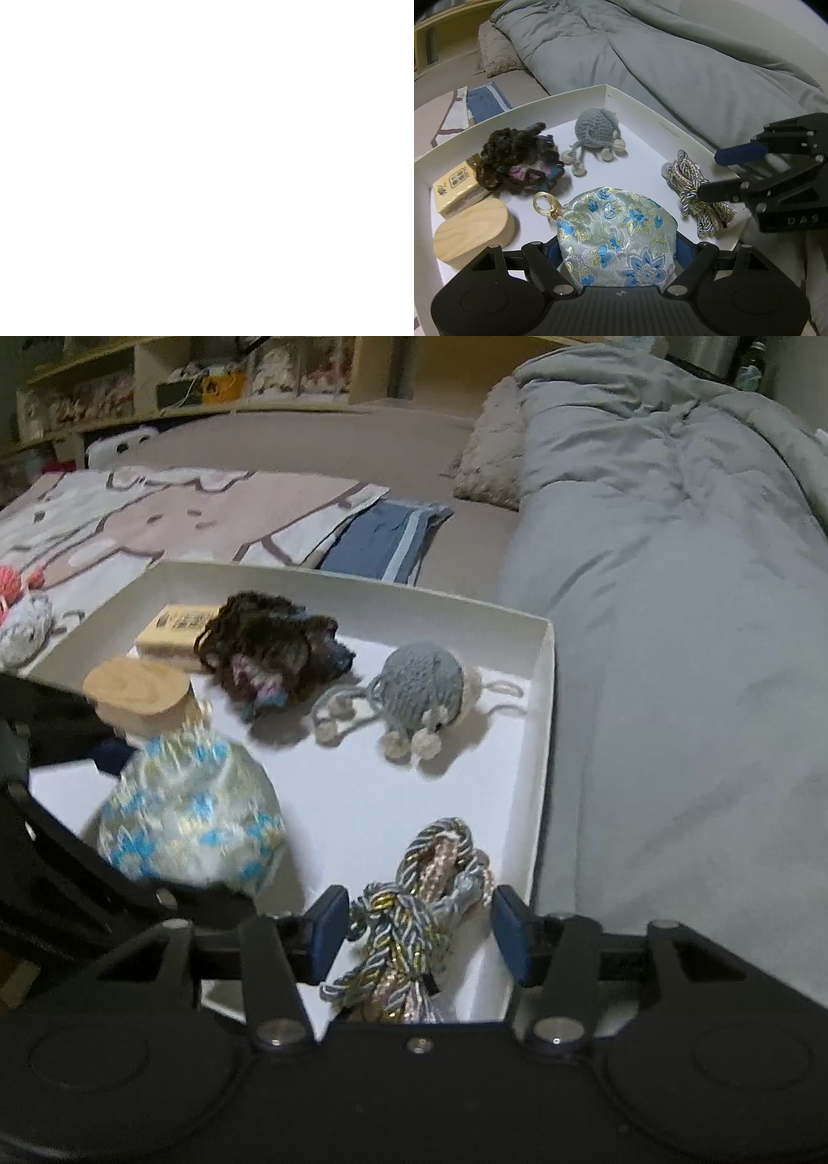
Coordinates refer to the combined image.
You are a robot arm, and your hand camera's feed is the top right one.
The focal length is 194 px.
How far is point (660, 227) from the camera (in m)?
0.124
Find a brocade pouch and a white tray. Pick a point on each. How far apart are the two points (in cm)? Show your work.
Brocade pouch: at (618, 232), depth ≈ 11.8 cm
White tray: at (686, 140), depth ≈ 21.7 cm
Offset in the image plane ≈ 11.6 cm
Depth offset = 21.7 - 11.8 = 9.9 cm
Total distance = √(offset in the image plane² + depth offset²) = √(11.6² + 9.9²) = 15.3 cm
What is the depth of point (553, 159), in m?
0.182
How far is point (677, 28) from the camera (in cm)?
39.3
